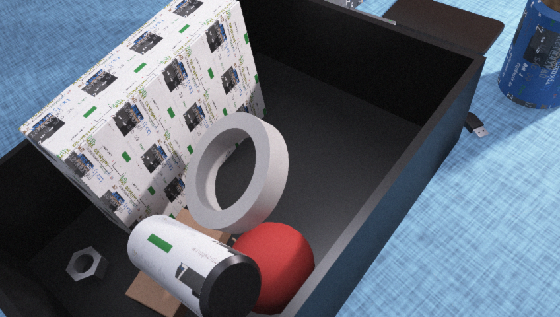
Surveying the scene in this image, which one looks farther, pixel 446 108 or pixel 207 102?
pixel 207 102

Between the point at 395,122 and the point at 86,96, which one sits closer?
the point at 86,96

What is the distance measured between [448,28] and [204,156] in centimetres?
38.0

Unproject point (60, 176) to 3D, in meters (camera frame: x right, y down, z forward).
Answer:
(-0.226, 0.019, 0.434)

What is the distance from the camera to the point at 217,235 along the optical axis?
0.415 meters

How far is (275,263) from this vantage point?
33.3 cm

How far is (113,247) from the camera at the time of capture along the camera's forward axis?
0.448m

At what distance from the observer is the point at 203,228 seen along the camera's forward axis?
0.422 meters

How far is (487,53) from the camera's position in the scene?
0.539 metres

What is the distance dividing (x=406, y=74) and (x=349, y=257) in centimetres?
22.1

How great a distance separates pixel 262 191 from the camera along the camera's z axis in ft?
1.098

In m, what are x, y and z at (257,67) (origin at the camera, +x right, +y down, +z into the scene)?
(-0.031, -0.126, 0.579)

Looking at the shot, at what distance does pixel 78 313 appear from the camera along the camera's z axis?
41.1cm

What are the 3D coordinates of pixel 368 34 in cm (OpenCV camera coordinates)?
(9.1, -12.8, 43.5)

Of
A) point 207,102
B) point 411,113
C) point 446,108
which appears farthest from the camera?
point 411,113

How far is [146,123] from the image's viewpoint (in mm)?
364

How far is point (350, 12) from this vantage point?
1.426 feet

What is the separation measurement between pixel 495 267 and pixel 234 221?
0.242m

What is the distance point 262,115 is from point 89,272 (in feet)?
0.842

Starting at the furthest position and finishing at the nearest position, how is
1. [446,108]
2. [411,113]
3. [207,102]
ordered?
[411,113]
[207,102]
[446,108]

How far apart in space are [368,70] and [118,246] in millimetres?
333

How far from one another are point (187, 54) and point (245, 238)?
0.551ft

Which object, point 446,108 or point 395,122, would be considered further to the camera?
point 395,122
